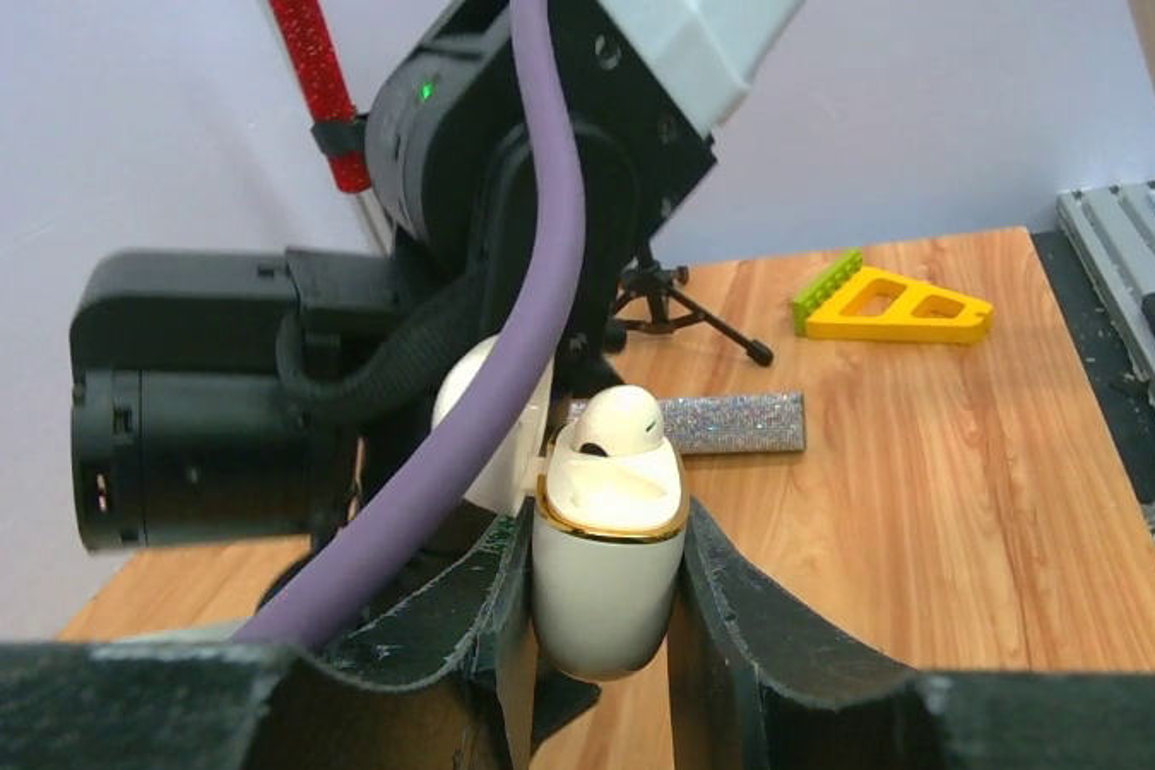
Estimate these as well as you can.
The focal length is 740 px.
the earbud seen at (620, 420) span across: 14 mm
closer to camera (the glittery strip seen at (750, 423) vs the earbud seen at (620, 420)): the earbud
